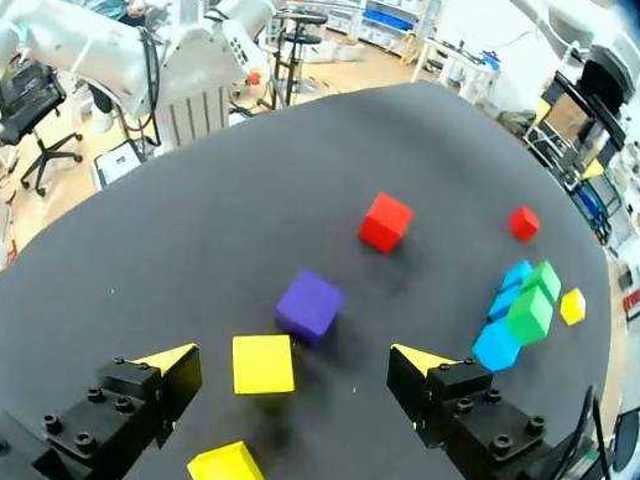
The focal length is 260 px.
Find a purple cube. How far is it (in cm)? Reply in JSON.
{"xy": [311, 303], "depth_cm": 14.5}
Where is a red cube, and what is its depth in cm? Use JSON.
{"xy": [388, 219], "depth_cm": 18.7}
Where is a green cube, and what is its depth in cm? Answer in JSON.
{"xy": [525, 312], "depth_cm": 13.5}
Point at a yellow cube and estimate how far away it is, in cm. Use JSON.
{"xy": [261, 358], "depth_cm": 12.6}
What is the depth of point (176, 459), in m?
0.111
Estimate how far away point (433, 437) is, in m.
0.060
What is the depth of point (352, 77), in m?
2.223
